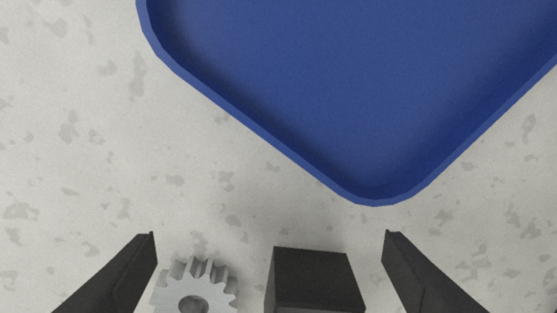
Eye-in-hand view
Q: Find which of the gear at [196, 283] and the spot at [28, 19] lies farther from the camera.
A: gear at [196, 283]
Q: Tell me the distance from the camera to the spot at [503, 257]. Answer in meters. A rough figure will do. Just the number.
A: 0.15
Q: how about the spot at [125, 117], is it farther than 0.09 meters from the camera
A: yes
